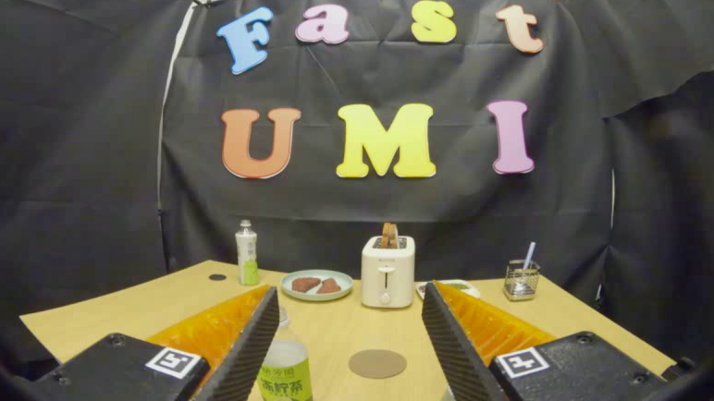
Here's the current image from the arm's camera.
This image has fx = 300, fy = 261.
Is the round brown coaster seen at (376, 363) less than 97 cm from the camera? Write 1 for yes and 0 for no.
1
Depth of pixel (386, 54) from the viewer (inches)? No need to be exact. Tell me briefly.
The depth of pixel (386, 54) is 38 in.
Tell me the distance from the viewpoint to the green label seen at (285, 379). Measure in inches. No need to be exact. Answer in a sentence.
The distance between the lens and the green label seen at (285, 379) is 9 in.
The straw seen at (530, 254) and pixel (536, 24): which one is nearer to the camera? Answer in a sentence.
Comparing the straw seen at (530, 254) with pixel (536, 24), the nearer to the camera is the straw seen at (530, 254).
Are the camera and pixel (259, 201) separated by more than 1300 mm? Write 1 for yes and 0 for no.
0
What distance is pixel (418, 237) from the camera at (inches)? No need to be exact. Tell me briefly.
Pixel (418, 237) lies at roughly 37 in from the camera.
